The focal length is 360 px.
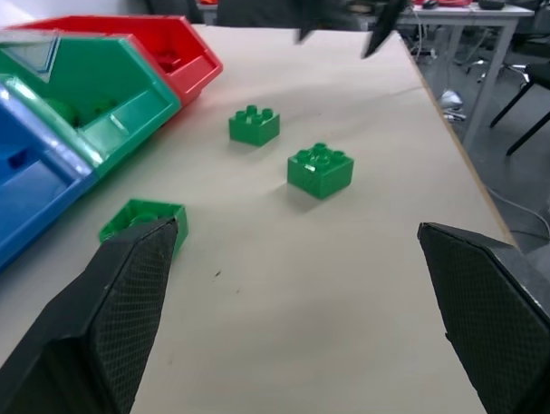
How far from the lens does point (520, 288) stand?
0.064 metres

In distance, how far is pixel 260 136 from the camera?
0.957ft

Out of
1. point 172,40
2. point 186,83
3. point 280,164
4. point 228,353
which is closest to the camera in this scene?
point 228,353

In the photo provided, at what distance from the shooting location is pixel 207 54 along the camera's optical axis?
37.3cm

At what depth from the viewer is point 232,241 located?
0.199 meters

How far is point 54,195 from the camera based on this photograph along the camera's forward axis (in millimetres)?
172

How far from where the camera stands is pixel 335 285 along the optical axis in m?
0.171

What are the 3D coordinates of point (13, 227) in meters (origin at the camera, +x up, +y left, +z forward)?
(-0.009, 0.112, 0.150)

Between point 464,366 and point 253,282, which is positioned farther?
point 253,282

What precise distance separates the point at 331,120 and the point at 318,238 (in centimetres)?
17.2

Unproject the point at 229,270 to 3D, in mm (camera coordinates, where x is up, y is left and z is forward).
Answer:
(-32, 23, 181)

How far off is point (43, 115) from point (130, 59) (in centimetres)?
11.1

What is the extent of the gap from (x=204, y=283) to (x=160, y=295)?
0.286ft

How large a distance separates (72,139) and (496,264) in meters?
0.206

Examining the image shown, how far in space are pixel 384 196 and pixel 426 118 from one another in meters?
0.153

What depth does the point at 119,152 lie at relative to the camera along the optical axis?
222 mm

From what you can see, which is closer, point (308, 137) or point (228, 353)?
point (228, 353)

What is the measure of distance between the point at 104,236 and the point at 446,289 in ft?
0.480

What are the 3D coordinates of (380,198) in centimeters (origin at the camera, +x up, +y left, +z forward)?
(0.6, -6.9, 23.4)

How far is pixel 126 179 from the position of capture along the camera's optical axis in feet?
0.828

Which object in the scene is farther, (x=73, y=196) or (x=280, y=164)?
(x=280, y=164)

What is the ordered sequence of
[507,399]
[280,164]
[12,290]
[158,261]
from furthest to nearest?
[280,164] → [12,290] → [158,261] → [507,399]

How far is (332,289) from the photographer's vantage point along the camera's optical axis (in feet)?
0.554
